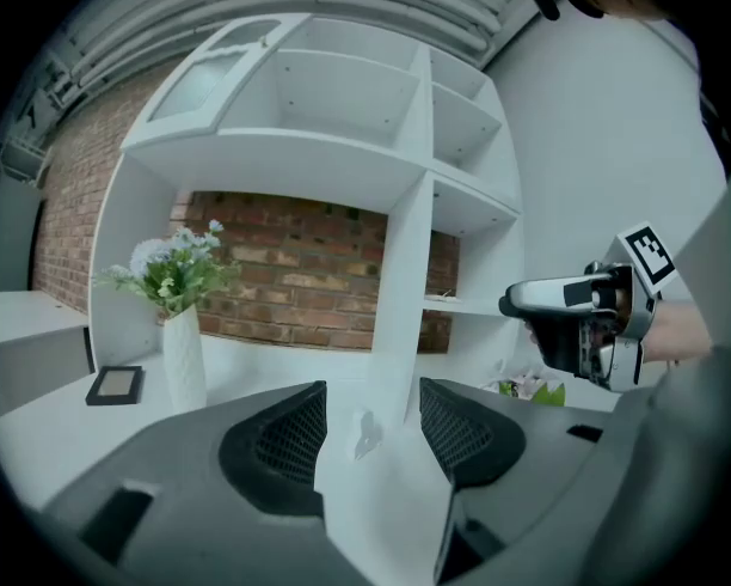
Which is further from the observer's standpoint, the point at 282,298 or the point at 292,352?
the point at 282,298

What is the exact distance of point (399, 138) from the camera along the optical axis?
0.42 metres

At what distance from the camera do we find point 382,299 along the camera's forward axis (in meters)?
0.46

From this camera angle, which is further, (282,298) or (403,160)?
(282,298)

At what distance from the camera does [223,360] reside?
411 millimetres

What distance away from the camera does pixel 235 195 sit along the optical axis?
0.47 m

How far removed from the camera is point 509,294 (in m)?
0.14

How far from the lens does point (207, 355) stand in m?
0.40

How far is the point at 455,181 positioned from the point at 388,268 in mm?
246

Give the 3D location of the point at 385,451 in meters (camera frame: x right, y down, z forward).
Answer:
(0.031, 0.259, 0.238)

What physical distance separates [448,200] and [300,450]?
452 millimetres

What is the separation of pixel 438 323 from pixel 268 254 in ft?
2.07

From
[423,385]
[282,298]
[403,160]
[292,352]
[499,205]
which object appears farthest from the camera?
[282,298]

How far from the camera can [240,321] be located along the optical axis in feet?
1.62

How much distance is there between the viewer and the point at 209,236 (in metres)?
0.24

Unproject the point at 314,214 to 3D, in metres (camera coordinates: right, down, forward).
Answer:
(-0.161, -0.247, 0.532)

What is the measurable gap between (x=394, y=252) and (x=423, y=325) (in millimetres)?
330

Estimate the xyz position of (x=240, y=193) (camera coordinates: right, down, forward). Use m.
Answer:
(-0.408, -0.323, 0.476)

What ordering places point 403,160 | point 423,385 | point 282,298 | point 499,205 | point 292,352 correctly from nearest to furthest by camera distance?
1. point 423,385
2. point 403,160
3. point 499,205
4. point 292,352
5. point 282,298

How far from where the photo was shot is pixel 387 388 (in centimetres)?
35.0

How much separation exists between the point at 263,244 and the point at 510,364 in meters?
0.75

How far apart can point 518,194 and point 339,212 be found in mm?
522

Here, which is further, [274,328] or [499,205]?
[274,328]
